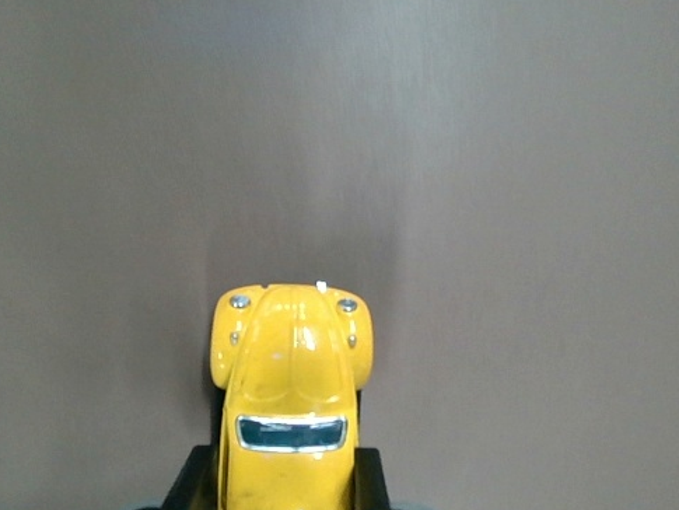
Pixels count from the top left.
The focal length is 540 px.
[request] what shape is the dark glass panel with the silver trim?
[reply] Wide rounded rectangle
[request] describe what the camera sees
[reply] A shiny yellow Beetle-style toy car sits between two black gripper jaws at the bottom of the view, over a plain grey surface.
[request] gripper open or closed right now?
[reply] Looks closed on an object
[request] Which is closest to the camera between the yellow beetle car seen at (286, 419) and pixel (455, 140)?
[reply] yellow beetle car seen at (286, 419)
